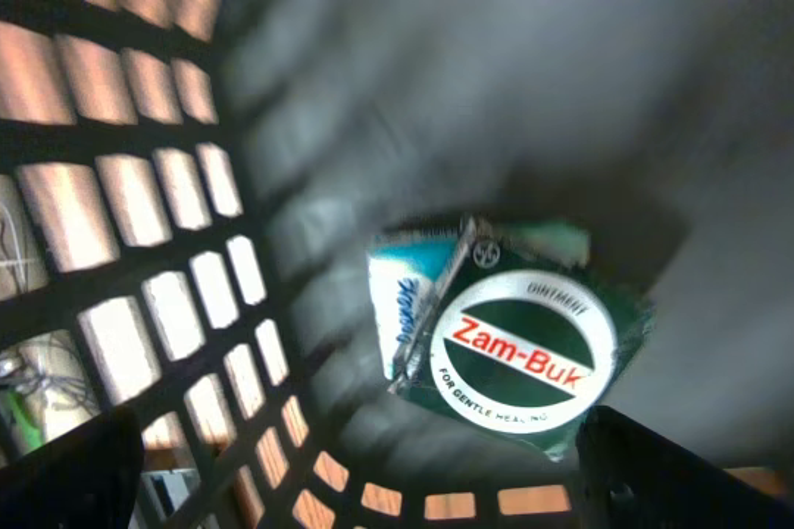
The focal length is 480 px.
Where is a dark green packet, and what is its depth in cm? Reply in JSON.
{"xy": [533, 332], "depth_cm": 14.6}
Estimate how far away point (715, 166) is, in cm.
17.1
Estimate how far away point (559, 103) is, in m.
0.174
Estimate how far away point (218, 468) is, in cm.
14.3
